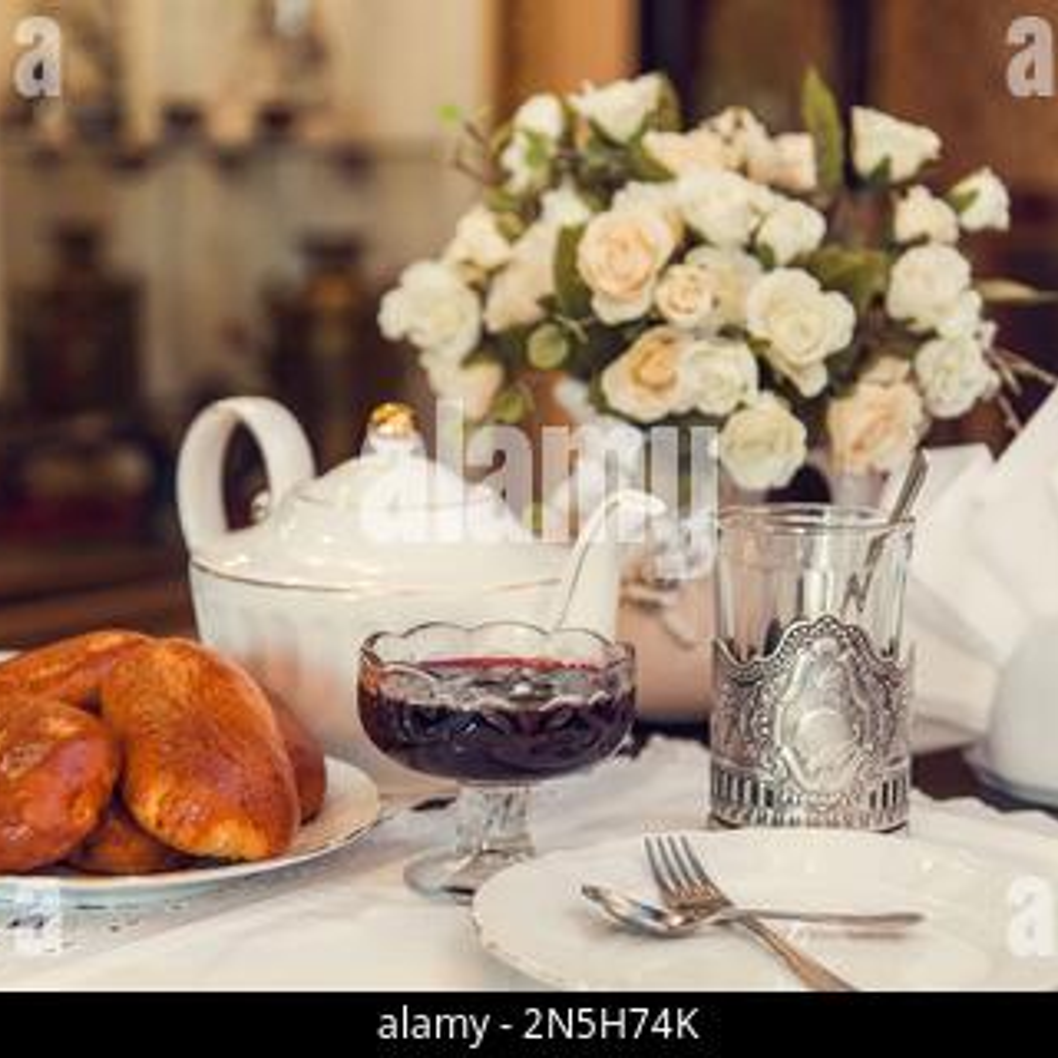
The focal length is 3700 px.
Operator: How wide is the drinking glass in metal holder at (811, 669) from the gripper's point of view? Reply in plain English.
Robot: 0.07 meters wide.
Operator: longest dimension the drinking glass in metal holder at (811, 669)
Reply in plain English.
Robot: I'd say 0.12 meters.
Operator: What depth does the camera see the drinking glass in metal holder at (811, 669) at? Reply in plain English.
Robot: Depth: 1.44 meters.
